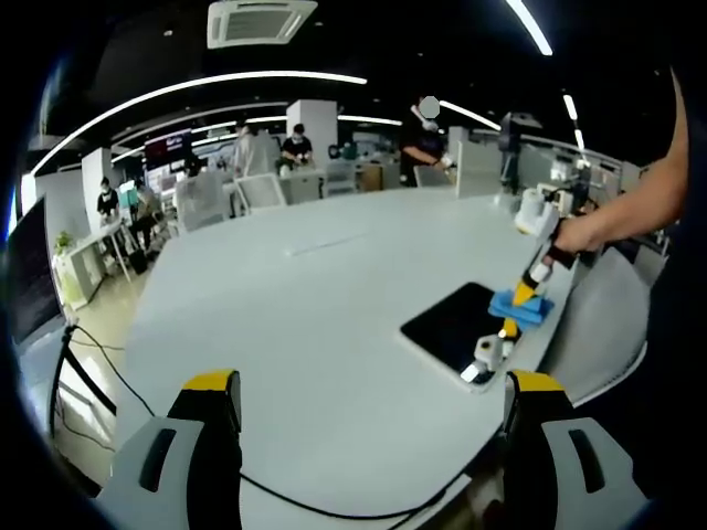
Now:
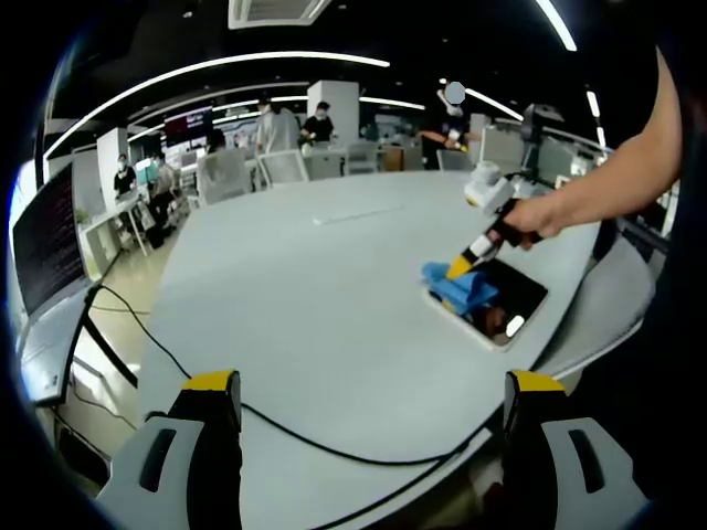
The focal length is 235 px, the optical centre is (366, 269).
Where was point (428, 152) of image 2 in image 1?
[406, 169]
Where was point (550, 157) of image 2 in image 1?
[529, 164]
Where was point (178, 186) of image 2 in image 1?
[160, 209]
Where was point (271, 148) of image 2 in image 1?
[249, 171]
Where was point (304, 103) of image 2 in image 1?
[283, 123]
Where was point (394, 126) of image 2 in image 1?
[374, 143]
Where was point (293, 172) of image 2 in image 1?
[270, 196]
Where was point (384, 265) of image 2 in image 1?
[354, 300]
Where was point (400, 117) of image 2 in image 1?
[378, 134]
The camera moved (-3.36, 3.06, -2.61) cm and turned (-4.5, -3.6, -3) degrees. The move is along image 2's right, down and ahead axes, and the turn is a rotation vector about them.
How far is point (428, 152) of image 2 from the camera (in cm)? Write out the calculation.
Match in image 1: (406, 169)
Lens distortion: too large to triangulate
Depth ≈ 171.8 cm
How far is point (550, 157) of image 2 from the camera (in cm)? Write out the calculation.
Match in image 1: (529, 164)
Lens distortion: too large to triangulate
Depth ≈ 434.5 cm
